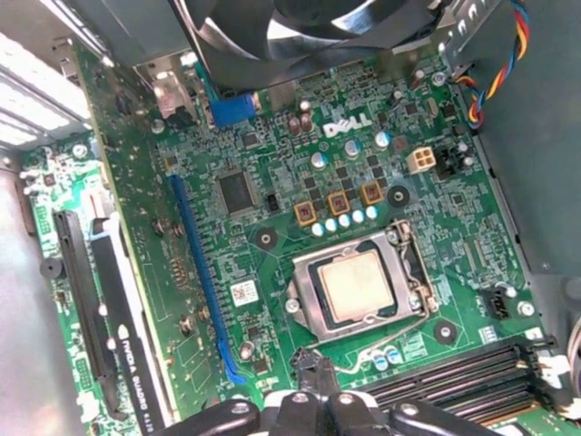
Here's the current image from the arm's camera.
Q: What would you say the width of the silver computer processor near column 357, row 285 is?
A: 61 millimeters
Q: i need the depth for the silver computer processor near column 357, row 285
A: 187 millimeters
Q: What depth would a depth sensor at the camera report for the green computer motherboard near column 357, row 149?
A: 192 millimeters
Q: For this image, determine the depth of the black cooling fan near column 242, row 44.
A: 132 millimeters
